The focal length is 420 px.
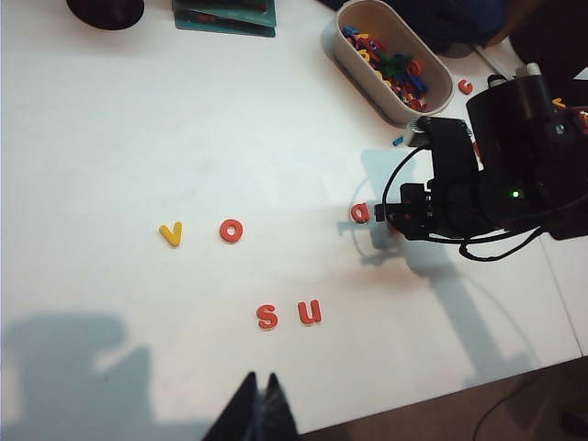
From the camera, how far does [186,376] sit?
38.4 cm

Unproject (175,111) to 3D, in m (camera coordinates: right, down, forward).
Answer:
(-0.143, -0.125, 0.474)

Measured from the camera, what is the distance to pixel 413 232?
419 mm

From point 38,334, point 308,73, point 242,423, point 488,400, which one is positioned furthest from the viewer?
point 488,400

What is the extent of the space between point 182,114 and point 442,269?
1.193 ft

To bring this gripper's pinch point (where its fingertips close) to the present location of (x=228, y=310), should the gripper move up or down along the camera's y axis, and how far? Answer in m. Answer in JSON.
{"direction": "down", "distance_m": 0.050}

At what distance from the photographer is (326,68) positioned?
57.4cm

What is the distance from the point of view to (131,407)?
0.36 meters

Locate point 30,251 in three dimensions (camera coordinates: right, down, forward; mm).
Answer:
(-244, 27, 377)

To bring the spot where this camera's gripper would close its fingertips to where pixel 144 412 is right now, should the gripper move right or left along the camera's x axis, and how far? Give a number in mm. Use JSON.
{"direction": "left", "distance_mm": 127}

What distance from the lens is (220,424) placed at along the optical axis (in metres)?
0.08

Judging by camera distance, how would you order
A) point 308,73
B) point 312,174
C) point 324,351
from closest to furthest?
point 324,351, point 312,174, point 308,73

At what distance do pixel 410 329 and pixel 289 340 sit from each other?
145mm

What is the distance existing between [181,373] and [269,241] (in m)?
0.16

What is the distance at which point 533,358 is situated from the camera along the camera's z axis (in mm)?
521

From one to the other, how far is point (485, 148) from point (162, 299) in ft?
1.04

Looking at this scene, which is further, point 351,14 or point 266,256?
point 351,14

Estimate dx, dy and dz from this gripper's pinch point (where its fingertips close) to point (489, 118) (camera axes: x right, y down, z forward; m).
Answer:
(0.156, -0.118, 0.233)

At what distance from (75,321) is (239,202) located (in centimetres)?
19.2

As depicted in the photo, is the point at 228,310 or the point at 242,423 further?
the point at 228,310

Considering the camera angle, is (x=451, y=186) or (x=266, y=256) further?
(x=266, y=256)

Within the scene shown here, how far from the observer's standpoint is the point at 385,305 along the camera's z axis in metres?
0.48

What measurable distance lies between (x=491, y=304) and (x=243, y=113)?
0.39 meters

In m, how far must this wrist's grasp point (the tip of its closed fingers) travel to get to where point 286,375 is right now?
0.34

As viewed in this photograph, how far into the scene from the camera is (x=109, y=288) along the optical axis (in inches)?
15.27

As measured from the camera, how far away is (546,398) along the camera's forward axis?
4.499 feet

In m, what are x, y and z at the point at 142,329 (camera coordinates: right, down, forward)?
(-0.146, 0.099, 0.385)
